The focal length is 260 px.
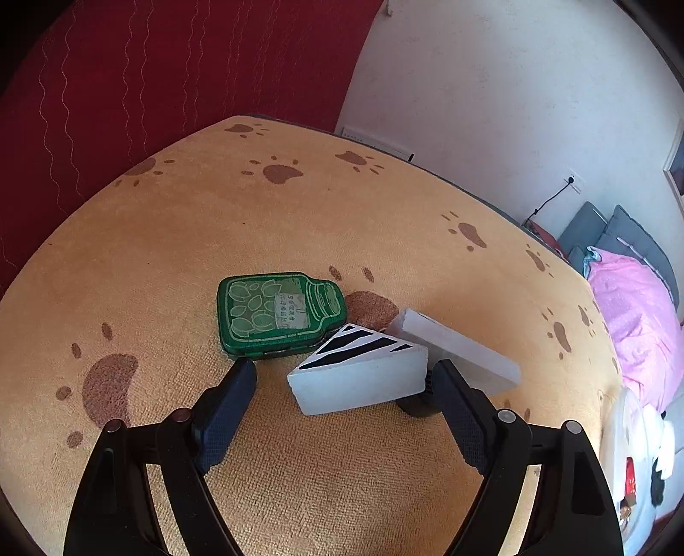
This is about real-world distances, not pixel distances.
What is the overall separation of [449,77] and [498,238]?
1.206 metres

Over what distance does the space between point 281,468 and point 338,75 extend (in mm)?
1191

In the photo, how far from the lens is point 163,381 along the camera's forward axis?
100 millimetres

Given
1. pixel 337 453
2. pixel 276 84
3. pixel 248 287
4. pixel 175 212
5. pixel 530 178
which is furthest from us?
pixel 530 178

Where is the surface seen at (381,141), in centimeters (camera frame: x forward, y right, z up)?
(126.6, 21.4, 81.2)

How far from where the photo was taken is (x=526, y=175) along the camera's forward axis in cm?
111.3

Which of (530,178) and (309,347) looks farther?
(530,178)

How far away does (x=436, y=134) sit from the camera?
1146 mm

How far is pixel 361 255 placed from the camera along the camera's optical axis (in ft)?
0.640

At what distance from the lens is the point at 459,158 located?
119.9 centimetres

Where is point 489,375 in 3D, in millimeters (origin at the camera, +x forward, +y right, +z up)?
(128, 84, -49)

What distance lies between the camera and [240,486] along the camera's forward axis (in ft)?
0.275

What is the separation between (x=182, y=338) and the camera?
11.7cm

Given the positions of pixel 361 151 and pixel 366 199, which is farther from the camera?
pixel 361 151

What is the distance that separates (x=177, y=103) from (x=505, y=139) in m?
1.464

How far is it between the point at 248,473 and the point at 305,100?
2.788 ft

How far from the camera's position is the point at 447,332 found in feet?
0.428

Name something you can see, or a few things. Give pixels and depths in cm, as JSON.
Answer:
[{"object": "green jar-shaped tin", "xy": [278, 317], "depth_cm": 12.2}, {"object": "white rectangular block", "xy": [457, 347], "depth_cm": 12.8}]
